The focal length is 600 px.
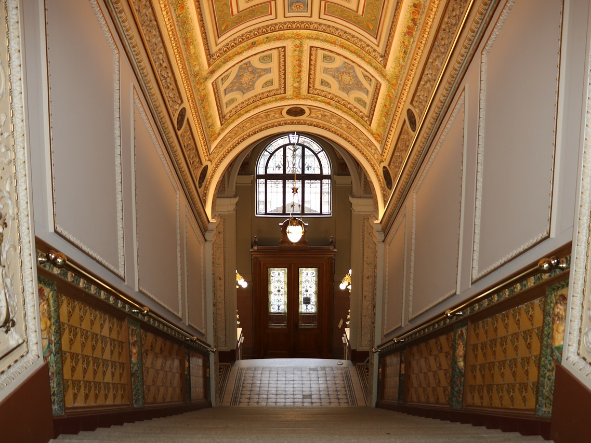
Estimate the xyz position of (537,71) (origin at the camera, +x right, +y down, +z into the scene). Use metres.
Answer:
(1.33, -0.82, 3.26)

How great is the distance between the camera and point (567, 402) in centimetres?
253

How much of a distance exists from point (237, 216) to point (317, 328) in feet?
12.6

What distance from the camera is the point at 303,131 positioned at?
31.6 ft

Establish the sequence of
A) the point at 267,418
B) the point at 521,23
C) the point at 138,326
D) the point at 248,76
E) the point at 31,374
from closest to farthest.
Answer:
the point at 31,374, the point at 521,23, the point at 138,326, the point at 267,418, the point at 248,76

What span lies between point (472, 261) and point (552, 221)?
1.51m

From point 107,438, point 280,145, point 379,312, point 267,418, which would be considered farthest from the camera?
point 280,145

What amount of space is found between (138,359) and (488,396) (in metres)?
2.58

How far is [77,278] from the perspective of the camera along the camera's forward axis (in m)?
3.25

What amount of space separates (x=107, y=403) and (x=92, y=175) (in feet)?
4.81

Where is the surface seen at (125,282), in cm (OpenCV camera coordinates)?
(-126, 46, 443)

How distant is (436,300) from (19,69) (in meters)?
4.34

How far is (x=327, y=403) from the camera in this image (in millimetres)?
9778

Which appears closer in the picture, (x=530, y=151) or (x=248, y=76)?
(x=530, y=151)

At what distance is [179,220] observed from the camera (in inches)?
278

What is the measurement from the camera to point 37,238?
2747 mm

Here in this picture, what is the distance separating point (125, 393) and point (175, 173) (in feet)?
9.91

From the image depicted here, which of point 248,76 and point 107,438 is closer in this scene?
point 107,438

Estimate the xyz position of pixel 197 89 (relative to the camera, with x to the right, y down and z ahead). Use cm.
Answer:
(-117, -159, 715)

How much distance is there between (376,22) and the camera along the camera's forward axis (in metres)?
6.55

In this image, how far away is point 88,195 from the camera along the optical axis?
3593mm

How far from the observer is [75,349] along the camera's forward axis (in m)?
3.24

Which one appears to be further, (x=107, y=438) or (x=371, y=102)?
(x=371, y=102)
